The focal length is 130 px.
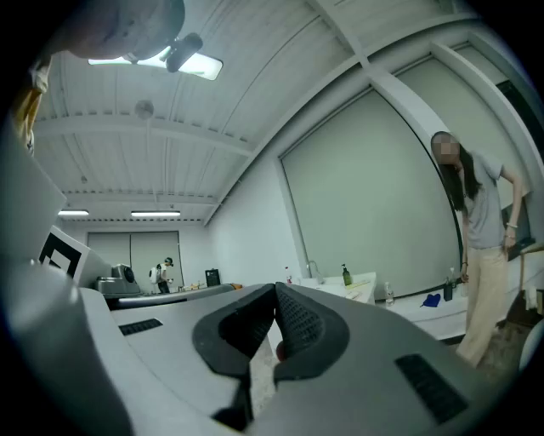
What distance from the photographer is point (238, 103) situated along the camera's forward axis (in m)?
1.308

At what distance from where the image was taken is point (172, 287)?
3444mm

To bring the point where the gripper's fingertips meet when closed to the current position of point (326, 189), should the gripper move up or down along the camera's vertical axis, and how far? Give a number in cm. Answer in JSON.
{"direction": "up", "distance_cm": 40.5}

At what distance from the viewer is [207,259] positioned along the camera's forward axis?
170.93 inches

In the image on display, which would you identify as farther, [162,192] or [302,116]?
[162,192]

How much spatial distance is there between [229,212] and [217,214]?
1029mm

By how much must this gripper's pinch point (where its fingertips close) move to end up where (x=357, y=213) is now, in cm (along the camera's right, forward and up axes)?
(88.0, 109.6, 11.0)

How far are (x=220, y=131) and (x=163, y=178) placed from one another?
160.9 cm

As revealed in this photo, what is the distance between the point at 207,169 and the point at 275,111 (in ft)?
5.379

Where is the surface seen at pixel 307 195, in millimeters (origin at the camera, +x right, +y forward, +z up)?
(445, 1658, 310)

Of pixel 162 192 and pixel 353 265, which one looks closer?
pixel 353 265

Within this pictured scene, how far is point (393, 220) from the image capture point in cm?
94.7

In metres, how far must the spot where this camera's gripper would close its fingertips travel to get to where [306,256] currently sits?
1.666

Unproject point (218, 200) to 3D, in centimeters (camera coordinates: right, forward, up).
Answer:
(-152.7, 333.7, 49.9)

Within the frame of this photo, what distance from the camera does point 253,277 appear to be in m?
2.312

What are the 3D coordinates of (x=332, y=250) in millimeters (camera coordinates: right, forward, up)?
(685, 1392, -372)

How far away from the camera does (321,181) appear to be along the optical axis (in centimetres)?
150.6

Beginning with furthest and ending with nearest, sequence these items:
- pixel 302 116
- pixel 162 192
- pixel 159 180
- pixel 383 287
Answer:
pixel 162 192 → pixel 159 180 → pixel 302 116 → pixel 383 287

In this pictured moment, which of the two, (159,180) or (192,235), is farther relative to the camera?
(192,235)

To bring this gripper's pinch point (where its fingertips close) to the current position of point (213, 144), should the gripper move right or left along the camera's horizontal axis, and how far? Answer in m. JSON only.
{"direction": "left", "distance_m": 0.869}

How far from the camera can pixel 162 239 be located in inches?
146.57

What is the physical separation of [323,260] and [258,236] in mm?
1127

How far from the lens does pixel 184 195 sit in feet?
9.433

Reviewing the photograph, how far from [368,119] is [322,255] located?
5.553ft

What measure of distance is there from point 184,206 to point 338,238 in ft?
13.074

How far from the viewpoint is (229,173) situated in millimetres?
2604

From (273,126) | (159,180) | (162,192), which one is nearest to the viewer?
(273,126)
